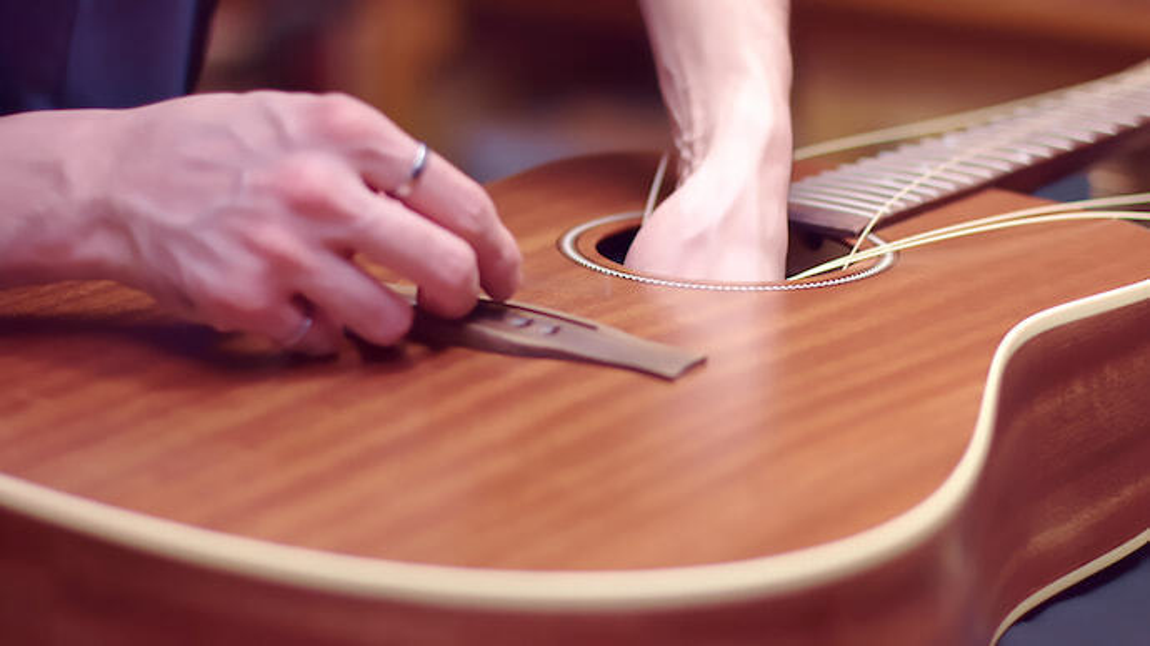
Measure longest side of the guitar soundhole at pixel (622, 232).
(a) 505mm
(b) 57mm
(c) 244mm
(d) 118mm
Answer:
d
